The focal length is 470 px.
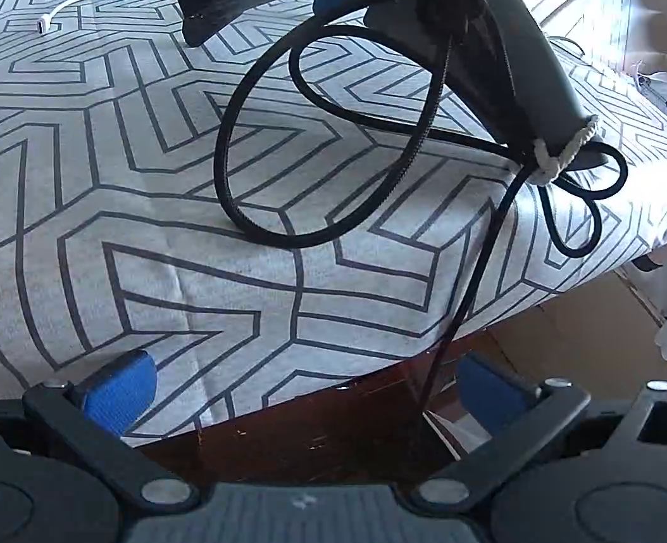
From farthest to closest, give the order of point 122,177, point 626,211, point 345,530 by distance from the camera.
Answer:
1. point 626,211
2. point 122,177
3. point 345,530

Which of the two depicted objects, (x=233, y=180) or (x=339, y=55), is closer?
(x=233, y=180)

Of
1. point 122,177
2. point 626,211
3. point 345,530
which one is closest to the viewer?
point 345,530

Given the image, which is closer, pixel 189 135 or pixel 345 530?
pixel 345 530

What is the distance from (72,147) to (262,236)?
100 millimetres

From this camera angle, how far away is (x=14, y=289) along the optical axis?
0.133 metres

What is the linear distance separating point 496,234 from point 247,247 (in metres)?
0.108

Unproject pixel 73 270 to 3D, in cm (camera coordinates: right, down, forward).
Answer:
(-8.7, 0.0, 14.3)

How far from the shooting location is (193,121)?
0.687 feet

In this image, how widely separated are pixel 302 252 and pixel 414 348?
7.3 cm

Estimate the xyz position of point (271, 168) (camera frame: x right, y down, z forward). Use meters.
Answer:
(-0.025, -0.043, 0.193)

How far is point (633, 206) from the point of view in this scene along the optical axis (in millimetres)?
270

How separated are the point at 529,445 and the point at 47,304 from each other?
0.475 ft

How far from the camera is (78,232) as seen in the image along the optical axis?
150 millimetres

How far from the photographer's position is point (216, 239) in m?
0.164

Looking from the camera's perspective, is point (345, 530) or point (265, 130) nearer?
point (345, 530)

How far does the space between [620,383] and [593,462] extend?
0.883m

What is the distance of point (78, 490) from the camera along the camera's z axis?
57mm

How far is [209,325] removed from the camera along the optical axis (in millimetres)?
161

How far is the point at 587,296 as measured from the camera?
32.22 inches

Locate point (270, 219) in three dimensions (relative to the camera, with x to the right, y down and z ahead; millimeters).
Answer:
(-23, -19, 173)

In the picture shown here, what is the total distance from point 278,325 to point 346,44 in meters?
0.236

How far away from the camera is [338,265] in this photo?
0.580ft
